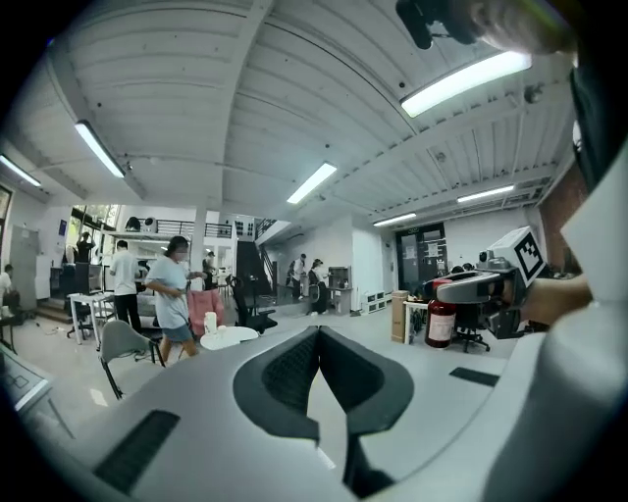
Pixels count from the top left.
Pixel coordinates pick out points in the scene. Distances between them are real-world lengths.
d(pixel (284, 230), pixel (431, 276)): 5.35 m
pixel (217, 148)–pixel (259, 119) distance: 0.65 m
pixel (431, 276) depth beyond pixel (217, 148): 2.93 m
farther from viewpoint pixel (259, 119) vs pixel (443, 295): pixel (259, 119)
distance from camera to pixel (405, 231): 5.18 m
